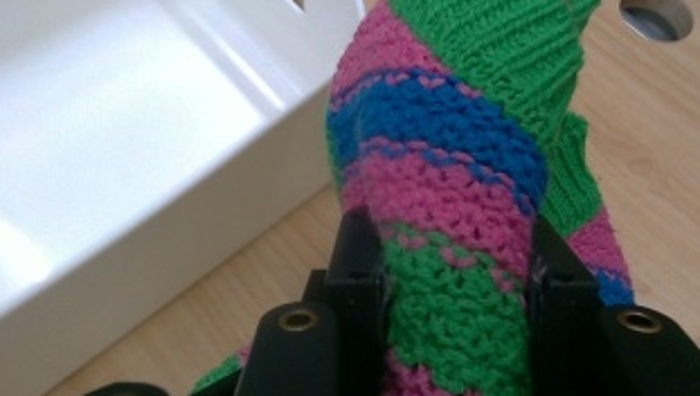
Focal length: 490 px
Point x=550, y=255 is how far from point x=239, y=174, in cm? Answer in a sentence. It's about 14.6 centimeters.
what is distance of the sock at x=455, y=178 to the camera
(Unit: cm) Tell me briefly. Roughly 8.3 centimeters from the viewpoint.
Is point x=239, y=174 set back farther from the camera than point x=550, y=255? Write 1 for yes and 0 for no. 1
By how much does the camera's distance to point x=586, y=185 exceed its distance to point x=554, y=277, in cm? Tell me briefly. Roughly 4.9 centimeters.
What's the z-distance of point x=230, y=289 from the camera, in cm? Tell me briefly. Approximately 24.8 centimeters.
